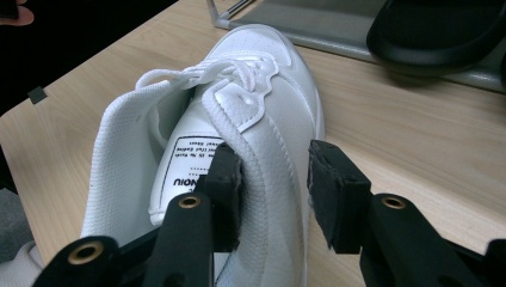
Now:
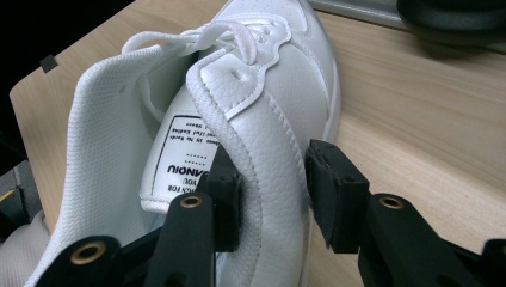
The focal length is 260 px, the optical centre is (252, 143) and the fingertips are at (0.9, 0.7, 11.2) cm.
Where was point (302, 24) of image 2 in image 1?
[287, 60]
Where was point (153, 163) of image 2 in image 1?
[160, 179]
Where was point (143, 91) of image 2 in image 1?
[152, 120]
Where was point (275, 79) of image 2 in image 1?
[270, 104]
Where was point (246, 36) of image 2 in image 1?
[246, 69]
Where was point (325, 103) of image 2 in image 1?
[311, 125]
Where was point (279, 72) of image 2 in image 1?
[273, 99]
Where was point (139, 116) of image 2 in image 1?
[147, 142]
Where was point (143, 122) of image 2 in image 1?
[150, 148]
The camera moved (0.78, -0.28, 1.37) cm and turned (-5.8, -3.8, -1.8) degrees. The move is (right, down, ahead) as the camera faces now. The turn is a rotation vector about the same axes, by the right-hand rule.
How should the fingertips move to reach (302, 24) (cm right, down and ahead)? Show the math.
Same point in image 1: (287, 60)
Lens distortion: small
Without the rotation = (287, 60) rotated by (5.8, 3.8, 1.8) degrees = (310, 30)
Shift in x = 310 - 302 = 8 px, too small to triangulate
Depth by eye ~ 16.6 cm
Right of the camera = (x - centre x) * depth / focal length = (302 - 252) * 16.6 / 260 = 3.2 cm
Down from the camera = (y - centre y) * depth / focal length = (24 - 143) * 16.6 / 260 = -7.6 cm
From the fingertips = (right, down, depth) - fingertips = (3.2, -7.6, 16.6) - (0.9, 0.7, 11.2) = (2.3, -8.3, 5.4) cm
Between the fingers? no
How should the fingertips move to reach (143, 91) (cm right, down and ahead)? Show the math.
Same point in image 1: (152, 120)
Lens distortion: small
Without the rotation = (152, 120) rotated by (5.8, 3.8, 1.8) degrees = (171, 91)
Shift in x = 171 - 143 = 28 px
Pixels from centre = 171 - 252 = -81 px
Depth = (focal length * move right - pixels from centre * move ahead) / shift = (260 * 0.78 - (-81) * 1.37) / 28 = (202.8 - (-110.97)) / 28 = 313.77 / 28 = 11.2 cm
Right of the camera = (x - centre x) * depth / focal length = (143 - 252) * 11.2 / 260 = -4.7 cm
Down from the camera = (y - centre y) * depth / focal length = (91 - 143) * 11.2 / 260 = -2.2 cm
From the fingertips = (right, down, depth) - fingertips = (-4.7, -2.2, 11.2) - (0.9, 0.7, 11.2) = (-5.6, -2.9, 0.0) cm
Between the fingers? no
